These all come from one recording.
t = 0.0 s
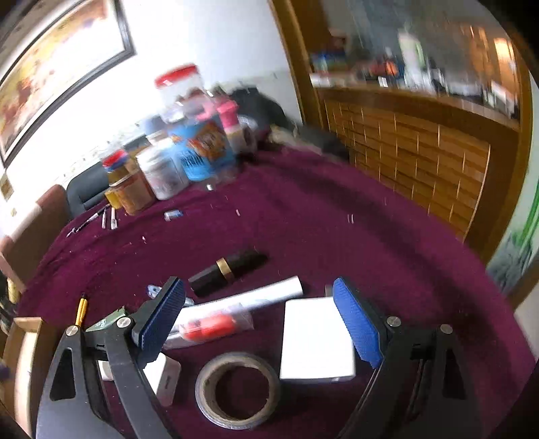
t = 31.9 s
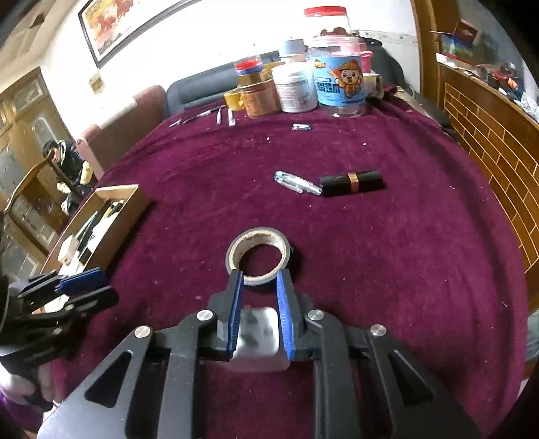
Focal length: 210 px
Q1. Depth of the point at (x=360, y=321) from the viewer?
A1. 13.0 centimetres

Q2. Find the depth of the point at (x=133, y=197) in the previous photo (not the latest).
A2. 36.6 centimetres

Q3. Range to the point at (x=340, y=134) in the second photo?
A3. 29.9 centimetres

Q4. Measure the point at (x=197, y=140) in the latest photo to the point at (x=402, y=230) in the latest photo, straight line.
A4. 43.3 centimetres

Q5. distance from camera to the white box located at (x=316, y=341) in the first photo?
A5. 10.8 centimetres

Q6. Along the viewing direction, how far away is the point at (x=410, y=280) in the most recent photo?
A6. 13.5 centimetres

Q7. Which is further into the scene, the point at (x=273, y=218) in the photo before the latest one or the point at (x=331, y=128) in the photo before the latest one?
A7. the point at (x=331, y=128) in the photo before the latest one

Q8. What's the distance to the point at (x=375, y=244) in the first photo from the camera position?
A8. 18.0 centimetres

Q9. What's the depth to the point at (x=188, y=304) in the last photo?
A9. 17.7 centimetres

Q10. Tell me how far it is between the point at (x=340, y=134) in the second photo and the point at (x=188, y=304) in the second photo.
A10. 32.1 centimetres

